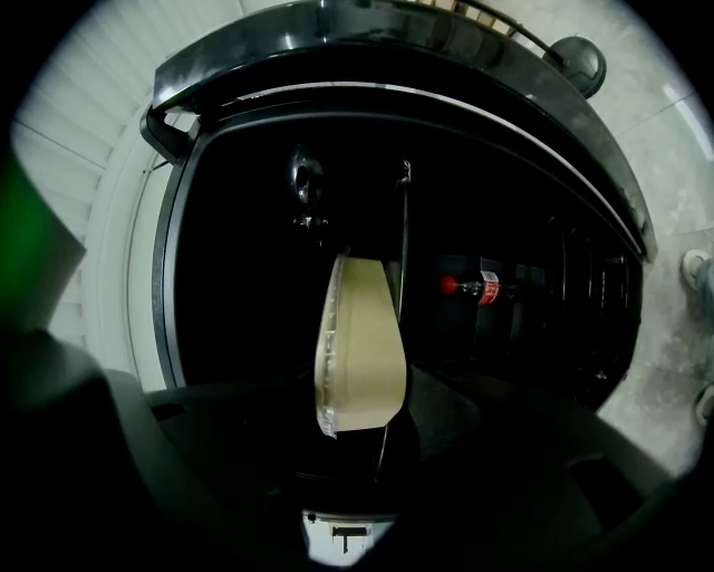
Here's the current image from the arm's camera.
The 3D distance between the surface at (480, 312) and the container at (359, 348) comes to 37.6 cm.
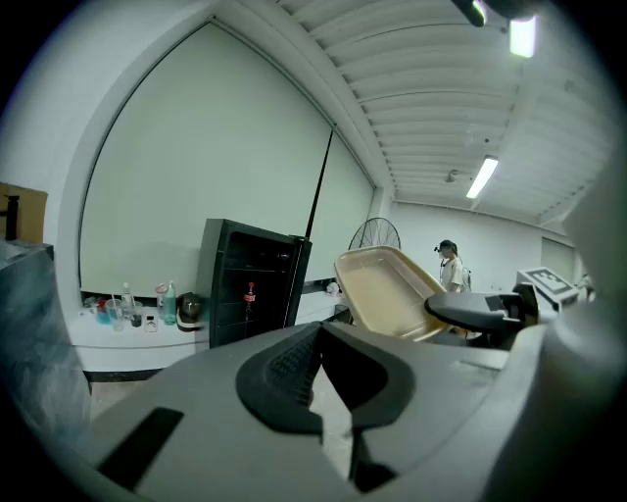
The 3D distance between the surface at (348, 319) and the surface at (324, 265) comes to 105.0 cm.
